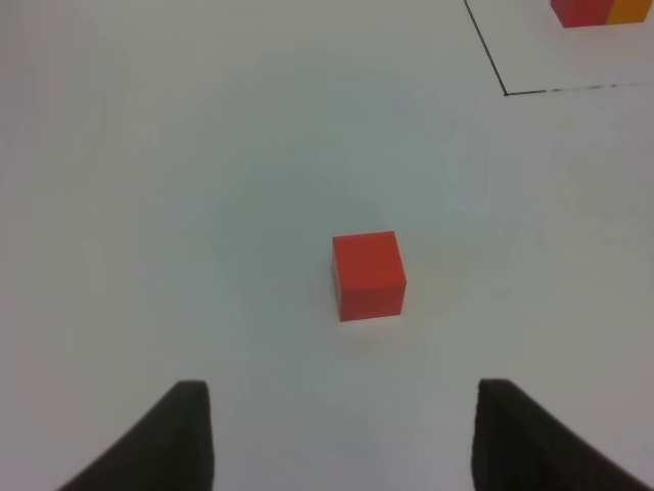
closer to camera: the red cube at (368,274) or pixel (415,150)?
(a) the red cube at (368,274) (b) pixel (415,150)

(a)

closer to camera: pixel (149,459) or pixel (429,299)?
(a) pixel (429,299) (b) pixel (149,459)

(b)

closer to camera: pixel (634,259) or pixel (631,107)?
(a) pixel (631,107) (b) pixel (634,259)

(b)

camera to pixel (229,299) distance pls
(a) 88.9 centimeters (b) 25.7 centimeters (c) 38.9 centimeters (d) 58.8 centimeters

(c)

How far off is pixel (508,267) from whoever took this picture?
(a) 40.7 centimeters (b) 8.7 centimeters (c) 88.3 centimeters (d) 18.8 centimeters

(a)

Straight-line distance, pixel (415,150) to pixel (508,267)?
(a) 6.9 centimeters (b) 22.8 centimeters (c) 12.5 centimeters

(c)

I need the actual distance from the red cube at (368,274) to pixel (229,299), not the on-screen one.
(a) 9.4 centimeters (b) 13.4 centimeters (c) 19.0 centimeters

(a)

